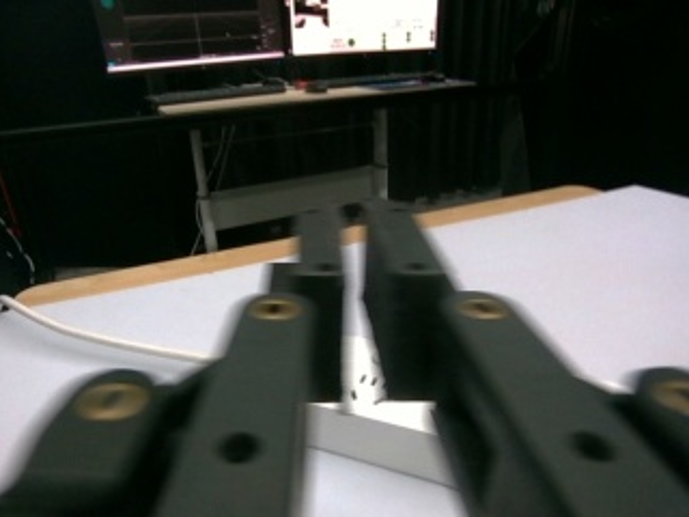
1. Along the viewing direction, how far away is the strip located at (375, 427)? Give it in inches.
around 9.1 inches
2. Pixel (287, 205) from the strip located at (375, 427), distance? Give it in inches.
around 71.8 inches
3. Guess how far pixel (386, 70) is from the lens. Give it in inches.
around 79.7 inches
